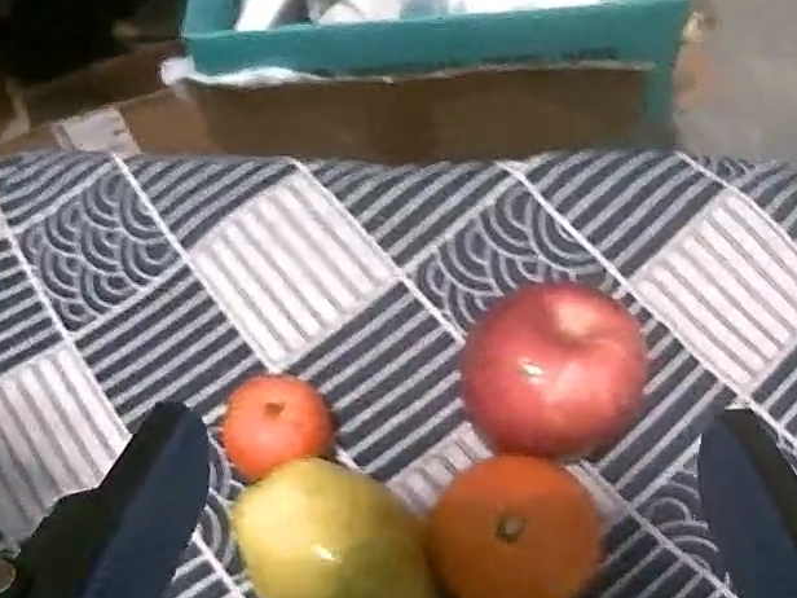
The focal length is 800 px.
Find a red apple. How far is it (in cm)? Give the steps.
Position in the image: (554, 361)
Endpoints: (461, 370), (646, 370)
Span in pixels = 646 - 461 = 185 px
True span ≈ 6.9 cm
Depth = focal length * true span / span in pixels = 800 * 6.9 / 185 = 29.8 cm
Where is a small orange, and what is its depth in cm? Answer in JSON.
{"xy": [511, 531], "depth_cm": 25.7}
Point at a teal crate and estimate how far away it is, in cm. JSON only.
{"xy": [641, 29], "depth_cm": 52.5}
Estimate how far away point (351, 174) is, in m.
0.39
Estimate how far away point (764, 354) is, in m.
0.34
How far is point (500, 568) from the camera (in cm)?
25.5
